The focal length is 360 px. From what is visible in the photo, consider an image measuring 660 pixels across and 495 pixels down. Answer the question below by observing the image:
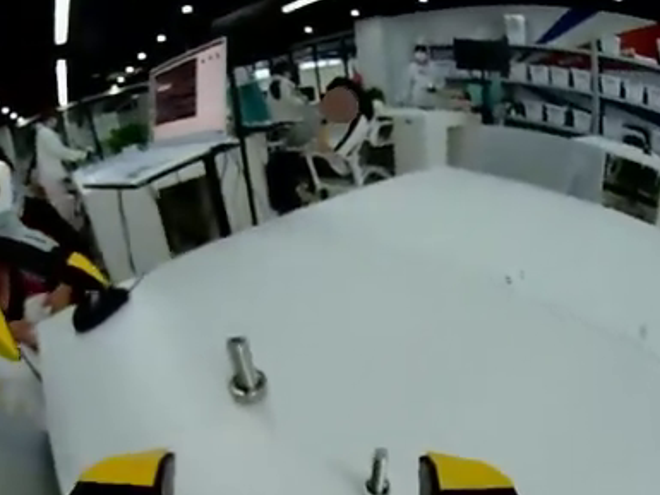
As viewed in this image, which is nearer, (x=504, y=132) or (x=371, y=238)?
(x=371, y=238)

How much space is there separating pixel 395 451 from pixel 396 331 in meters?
0.159

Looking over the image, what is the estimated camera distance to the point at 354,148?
7.241 feet

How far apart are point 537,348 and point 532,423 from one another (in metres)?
0.110

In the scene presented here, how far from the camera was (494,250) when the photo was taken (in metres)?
0.569

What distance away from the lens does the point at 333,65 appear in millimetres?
4407

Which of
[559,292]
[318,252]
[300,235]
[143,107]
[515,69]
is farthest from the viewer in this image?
[143,107]

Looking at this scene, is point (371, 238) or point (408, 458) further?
point (371, 238)

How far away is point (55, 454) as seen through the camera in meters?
0.236

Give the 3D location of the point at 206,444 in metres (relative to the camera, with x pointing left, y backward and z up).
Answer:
(0.103, -0.266, -0.167)

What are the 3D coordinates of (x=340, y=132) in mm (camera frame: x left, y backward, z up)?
(-76, -2174, 708)

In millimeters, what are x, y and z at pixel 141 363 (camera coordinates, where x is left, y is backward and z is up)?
(218, -367, -132)

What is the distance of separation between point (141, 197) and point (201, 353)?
1768 mm

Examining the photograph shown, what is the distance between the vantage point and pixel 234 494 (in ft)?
0.725

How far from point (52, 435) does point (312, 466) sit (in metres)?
0.275

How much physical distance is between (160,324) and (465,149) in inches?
132.60

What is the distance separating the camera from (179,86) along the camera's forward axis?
817 mm

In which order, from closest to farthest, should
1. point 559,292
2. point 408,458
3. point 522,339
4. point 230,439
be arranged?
point 408,458, point 230,439, point 522,339, point 559,292

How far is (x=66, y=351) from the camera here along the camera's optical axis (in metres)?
0.389

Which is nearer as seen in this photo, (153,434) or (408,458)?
(408,458)

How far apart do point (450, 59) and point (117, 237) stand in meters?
3.816

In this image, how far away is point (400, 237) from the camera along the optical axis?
2.091ft

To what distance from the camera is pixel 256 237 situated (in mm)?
685
